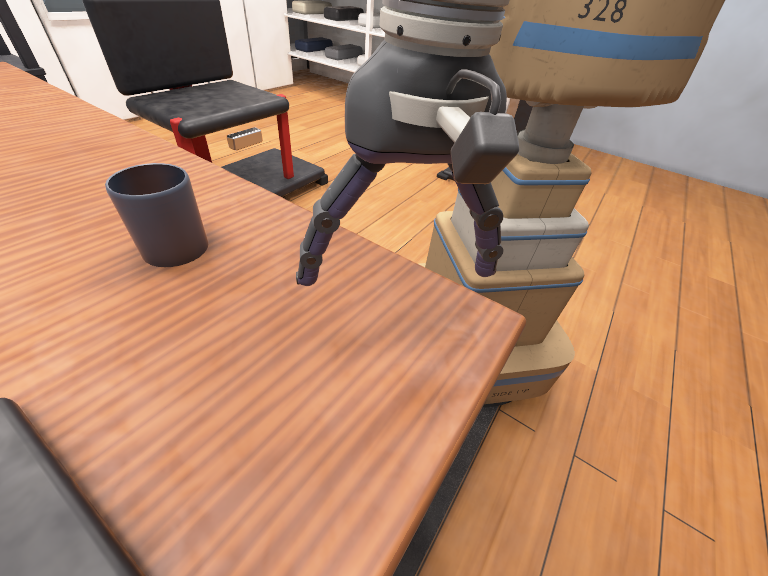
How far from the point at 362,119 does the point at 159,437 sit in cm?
28.0

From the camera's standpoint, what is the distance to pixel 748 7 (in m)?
2.141

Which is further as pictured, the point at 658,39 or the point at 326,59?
the point at 326,59

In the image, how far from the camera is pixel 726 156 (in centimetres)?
254.3

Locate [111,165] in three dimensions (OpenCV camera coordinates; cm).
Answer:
(-45.8, -20.6, 58.5)

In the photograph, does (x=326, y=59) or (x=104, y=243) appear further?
(x=326, y=59)

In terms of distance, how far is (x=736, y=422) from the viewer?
1.168 m

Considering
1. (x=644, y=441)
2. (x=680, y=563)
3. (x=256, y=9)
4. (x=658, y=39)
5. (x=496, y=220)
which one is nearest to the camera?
(x=496, y=220)

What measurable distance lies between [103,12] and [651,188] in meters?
3.210

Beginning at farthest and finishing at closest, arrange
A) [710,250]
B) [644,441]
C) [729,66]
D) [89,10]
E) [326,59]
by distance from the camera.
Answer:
[326,59]
[729,66]
[710,250]
[89,10]
[644,441]

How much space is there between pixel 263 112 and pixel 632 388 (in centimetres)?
185.8

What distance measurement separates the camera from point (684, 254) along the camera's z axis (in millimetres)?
1898

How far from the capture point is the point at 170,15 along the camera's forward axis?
145.7cm

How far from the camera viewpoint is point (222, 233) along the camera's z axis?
474 millimetres

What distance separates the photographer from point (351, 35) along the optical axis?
11.723 feet

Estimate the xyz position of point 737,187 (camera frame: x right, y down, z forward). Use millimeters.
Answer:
(2638, -750, 2597)

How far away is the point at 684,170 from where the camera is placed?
272.0 cm

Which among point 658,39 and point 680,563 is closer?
point 658,39

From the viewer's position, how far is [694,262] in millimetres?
1849

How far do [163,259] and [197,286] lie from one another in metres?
0.056

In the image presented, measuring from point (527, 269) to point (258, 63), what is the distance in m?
3.439

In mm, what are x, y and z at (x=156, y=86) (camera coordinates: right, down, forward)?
(-1000, -886, 1530)

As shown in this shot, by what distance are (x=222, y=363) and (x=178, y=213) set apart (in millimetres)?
180
